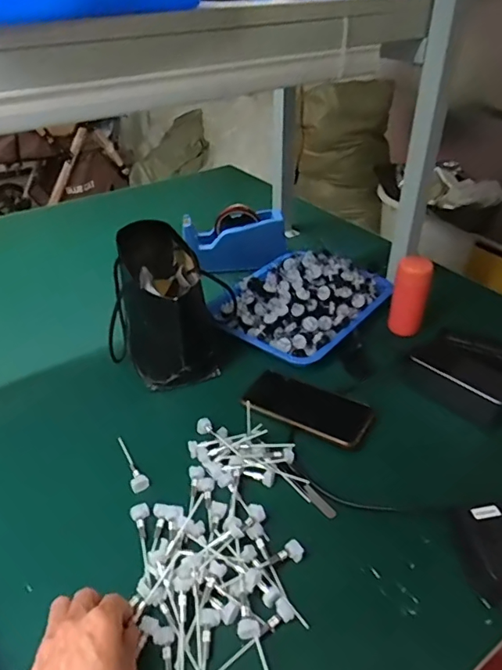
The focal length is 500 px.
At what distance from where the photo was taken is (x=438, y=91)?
65.6cm

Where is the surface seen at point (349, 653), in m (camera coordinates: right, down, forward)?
(0.085, 0.274, 0.429)

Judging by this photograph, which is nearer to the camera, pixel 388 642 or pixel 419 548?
pixel 388 642

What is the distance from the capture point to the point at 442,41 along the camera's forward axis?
2.019 ft

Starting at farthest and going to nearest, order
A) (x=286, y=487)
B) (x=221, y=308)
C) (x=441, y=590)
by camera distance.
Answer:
(x=221, y=308) > (x=286, y=487) > (x=441, y=590)

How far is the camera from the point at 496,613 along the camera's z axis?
452 mm

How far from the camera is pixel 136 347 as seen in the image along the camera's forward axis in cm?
67.9

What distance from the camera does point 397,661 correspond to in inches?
16.68

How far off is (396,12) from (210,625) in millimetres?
772

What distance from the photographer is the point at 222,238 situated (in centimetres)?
94.5

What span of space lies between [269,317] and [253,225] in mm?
252

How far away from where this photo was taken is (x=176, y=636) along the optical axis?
1.421 ft

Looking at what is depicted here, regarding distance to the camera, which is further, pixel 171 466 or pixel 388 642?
pixel 171 466

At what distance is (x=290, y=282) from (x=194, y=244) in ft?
0.861

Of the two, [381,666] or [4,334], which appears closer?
[381,666]

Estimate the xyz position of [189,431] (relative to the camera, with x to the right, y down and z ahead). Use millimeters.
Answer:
(-78, 122, 628)

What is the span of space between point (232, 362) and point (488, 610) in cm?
43.0

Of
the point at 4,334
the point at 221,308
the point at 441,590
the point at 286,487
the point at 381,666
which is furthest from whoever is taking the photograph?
the point at 4,334

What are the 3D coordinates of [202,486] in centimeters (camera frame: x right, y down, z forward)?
(-5.5, 17.0, 56.0)

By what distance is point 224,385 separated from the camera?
2.326ft

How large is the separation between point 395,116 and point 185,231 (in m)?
1.661

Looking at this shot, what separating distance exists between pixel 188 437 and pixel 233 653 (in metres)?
0.251

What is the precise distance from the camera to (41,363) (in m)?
1.267
